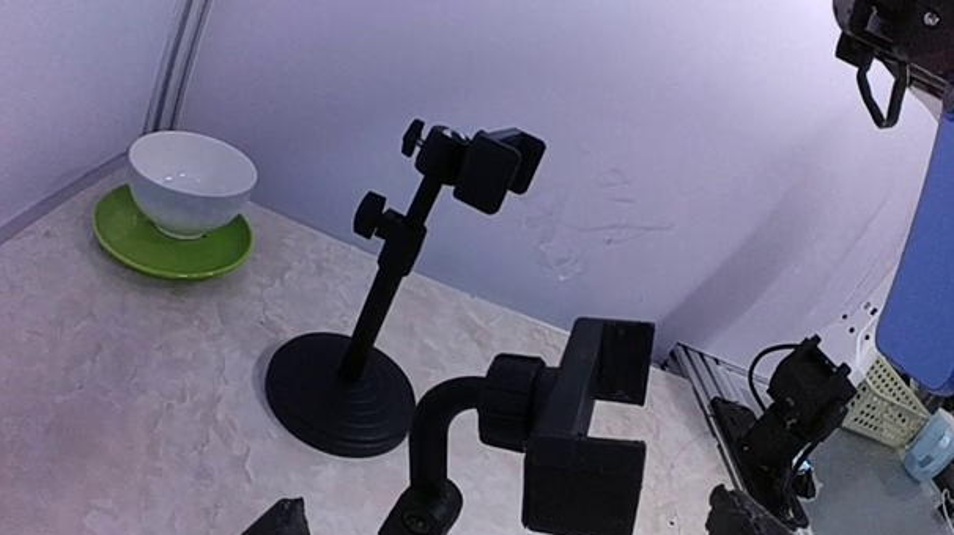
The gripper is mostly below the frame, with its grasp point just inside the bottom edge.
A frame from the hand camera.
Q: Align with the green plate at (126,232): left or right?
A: The answer is left.
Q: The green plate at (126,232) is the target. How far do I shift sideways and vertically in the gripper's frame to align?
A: You'd move 0.321 meters to the left and 0.072 meters down.
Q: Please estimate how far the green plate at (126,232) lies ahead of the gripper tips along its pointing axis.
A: Around 0.305 meters to go.
